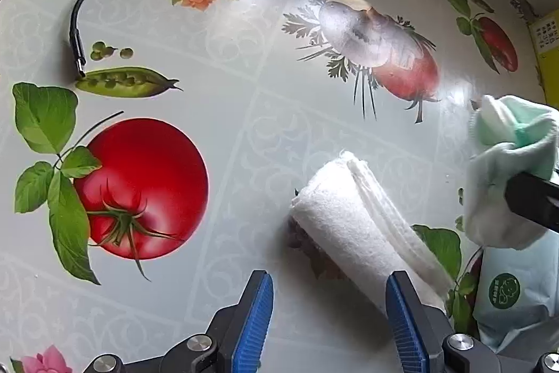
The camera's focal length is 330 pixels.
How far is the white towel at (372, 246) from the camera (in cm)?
16.7
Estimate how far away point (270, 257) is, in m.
0.16
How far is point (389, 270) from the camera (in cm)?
15.4
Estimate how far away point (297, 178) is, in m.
0.17
